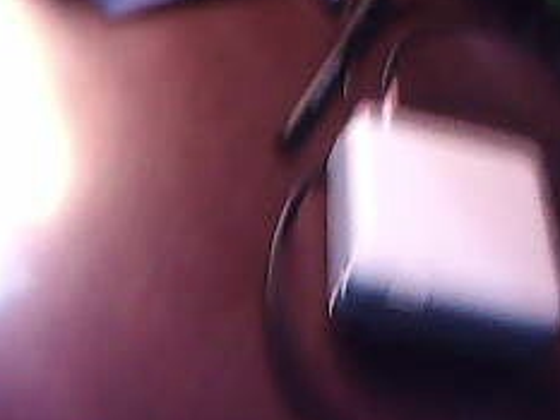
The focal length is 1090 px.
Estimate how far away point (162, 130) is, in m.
0.438
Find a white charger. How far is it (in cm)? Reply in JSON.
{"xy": [443, 231], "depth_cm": 39.7}
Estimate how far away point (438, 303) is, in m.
0.379
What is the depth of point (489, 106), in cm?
50.3
